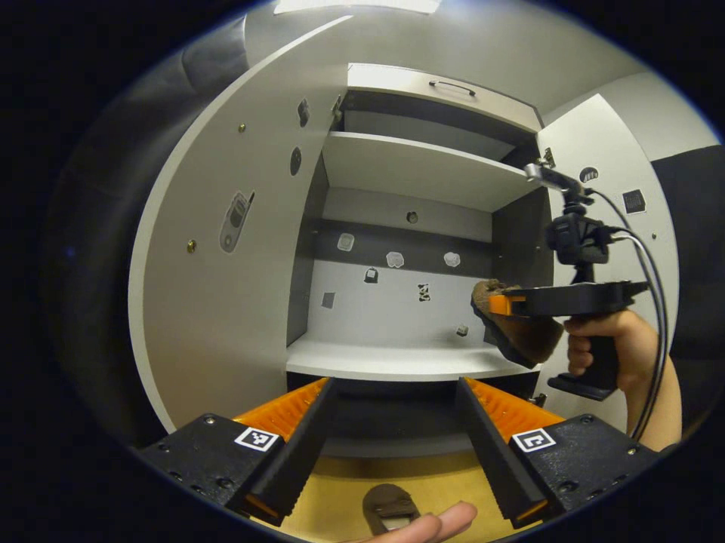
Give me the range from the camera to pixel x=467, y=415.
approximately 0.101 m
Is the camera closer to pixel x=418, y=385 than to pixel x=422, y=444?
no
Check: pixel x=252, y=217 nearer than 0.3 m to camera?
yes
